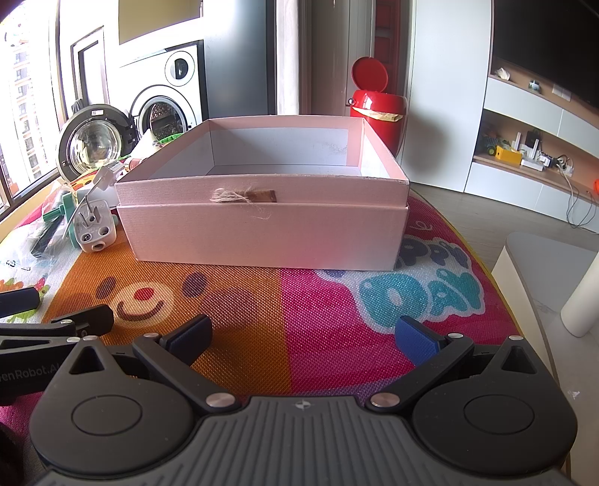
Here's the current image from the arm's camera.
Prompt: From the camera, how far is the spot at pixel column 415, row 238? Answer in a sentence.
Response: The range from the camera to the spot at pixel column 415, row 238 is 0.227 m.

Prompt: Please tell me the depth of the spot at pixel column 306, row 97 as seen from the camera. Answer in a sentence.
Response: From where the picture was taken, the spot at pixel column 306, row 97 is about 1.147 m away.

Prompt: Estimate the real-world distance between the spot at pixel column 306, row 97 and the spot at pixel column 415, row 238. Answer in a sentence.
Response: Measured in 3D, the distance from the spot at pixel column 306, row 97 to the spot at pixel column 415, row 238 is 1.161 m.

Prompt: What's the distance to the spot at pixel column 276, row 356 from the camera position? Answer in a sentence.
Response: The camera sees the spot at pixel column 276, row 356 at a depth of 0.141 m.

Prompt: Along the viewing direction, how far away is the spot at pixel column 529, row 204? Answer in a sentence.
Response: The photo places the spot at pixel column 529, row 204 at a depth of 1.400 m.

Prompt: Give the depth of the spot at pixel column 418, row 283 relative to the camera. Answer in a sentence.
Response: In this image, the depth of the spot at pixel column 418, row 283 is roughly 0.183 m.

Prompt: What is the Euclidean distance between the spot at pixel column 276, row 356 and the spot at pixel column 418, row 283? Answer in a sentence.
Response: The distance separating the spot at pixel column 276, row 356 and the spot at pixel column 418, row 283 is roughly 0.108 m.

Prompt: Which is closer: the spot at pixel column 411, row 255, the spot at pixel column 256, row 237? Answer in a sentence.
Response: Looking at the spot at pixel column 411, row 255 and the spot at pixel column 256, row 237, the camera sits closer to the spot at pixel column 256, row 237.

